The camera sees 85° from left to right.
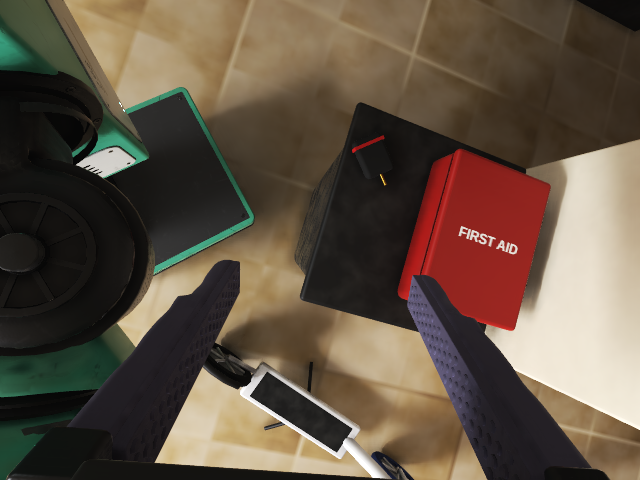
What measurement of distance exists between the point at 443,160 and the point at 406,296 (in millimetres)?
258

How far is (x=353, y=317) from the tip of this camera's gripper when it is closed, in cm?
111.2

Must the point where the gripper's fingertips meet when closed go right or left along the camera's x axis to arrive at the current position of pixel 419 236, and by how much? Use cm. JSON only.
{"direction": "right", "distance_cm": 18.1}

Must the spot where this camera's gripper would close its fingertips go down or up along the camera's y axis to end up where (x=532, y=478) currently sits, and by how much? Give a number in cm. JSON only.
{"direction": "down", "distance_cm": 2.7}

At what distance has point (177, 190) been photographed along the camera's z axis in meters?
0.90

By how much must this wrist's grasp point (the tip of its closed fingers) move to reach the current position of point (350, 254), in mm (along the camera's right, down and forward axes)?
(54, 6, 482)

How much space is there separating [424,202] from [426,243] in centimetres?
9.5

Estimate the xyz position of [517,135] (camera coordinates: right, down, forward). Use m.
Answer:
(0.787, -0.417, 1.388)

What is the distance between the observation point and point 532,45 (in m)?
1.41

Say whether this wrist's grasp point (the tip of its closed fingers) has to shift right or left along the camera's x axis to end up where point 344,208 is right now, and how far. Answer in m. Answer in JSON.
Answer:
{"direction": "right", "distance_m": 0.043}

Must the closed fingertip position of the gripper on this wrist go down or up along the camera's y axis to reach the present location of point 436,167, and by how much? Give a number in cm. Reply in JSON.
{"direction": "up", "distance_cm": 15.8}

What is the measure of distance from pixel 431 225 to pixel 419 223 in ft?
0.15

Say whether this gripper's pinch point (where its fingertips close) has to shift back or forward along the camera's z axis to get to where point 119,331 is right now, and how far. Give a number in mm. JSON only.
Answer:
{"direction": "forward", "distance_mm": 48}

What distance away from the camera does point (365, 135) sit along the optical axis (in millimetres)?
657

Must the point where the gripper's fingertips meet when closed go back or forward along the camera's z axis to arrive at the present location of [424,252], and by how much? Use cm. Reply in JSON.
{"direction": "forward", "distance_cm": 43.9}

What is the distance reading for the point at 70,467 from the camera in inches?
2.39

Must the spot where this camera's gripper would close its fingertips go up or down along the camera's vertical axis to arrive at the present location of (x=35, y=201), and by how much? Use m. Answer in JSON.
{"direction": "up", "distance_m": 0.037}

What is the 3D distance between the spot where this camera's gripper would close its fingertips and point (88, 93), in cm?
16.5

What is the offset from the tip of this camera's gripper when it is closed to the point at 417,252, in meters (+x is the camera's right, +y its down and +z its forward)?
(0.174, 0.002, 0.463)

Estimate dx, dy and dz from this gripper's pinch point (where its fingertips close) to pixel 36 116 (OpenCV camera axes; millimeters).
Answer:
(-139, -80, 1)
